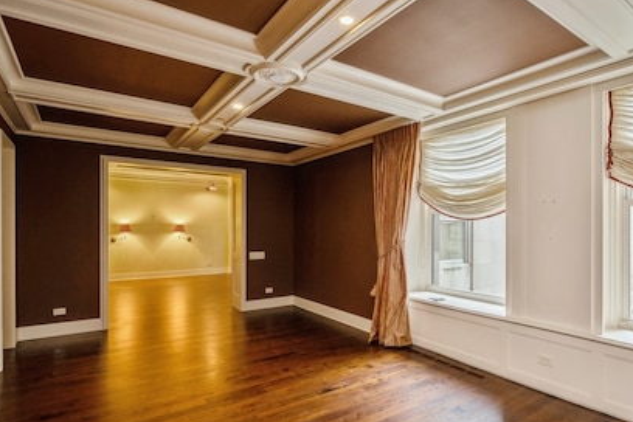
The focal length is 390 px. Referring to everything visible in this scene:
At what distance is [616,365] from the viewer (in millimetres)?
2549

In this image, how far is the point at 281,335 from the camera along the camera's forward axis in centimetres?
499

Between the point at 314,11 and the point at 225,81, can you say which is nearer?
the point at 314,11

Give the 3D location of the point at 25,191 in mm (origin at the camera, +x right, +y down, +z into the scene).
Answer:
(-3461, -219, 5234)

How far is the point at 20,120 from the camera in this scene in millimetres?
4767

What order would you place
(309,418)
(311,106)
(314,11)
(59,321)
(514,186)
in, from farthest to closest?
(59,321), (311,106), (514,186), (309,418), (314,11)

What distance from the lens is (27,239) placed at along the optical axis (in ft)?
17.1

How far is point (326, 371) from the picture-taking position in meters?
3.71

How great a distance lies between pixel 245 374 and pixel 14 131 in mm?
4047

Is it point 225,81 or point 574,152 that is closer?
point 574,152

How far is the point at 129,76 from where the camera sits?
3.57 meters

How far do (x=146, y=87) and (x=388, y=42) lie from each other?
233cm

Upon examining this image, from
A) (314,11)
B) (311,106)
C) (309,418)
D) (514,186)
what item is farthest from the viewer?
(311,106)

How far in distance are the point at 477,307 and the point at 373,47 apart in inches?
104

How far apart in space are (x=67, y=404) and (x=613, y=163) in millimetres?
4558

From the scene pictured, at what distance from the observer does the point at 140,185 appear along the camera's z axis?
1075 centimetres

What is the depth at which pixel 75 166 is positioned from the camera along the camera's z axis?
18.0 feet

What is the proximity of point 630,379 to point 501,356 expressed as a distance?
3.43ft

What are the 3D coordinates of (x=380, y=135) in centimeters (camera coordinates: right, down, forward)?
(83, -92, 479)

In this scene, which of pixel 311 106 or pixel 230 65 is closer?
pixel 230 65

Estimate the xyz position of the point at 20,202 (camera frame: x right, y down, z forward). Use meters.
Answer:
(-3.48, -0.09, 5.18)

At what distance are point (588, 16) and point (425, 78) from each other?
1365 mm

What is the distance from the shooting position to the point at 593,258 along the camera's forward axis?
2.76 metres
